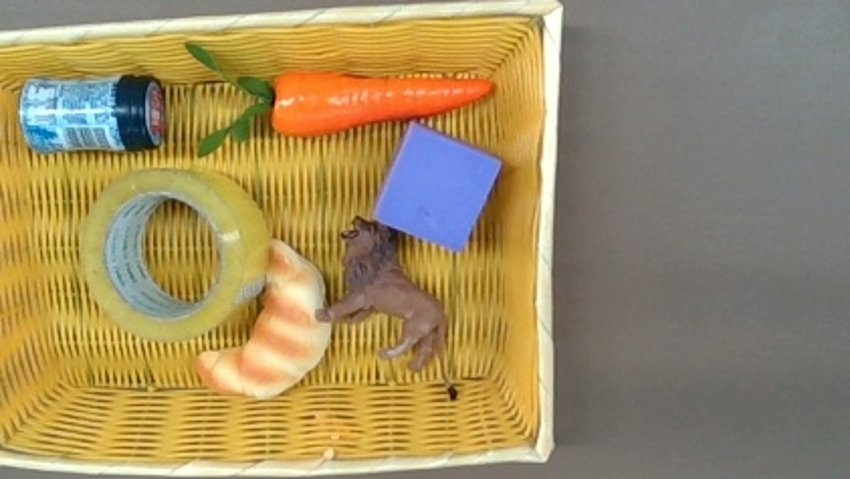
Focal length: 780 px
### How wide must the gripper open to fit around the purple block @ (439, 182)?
6.1 centimetres.

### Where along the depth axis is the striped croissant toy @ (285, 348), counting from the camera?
53.1 centimetres.

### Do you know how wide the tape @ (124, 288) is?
11.8 centimetres.

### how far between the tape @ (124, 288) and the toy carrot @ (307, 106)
16.8 centimetres.

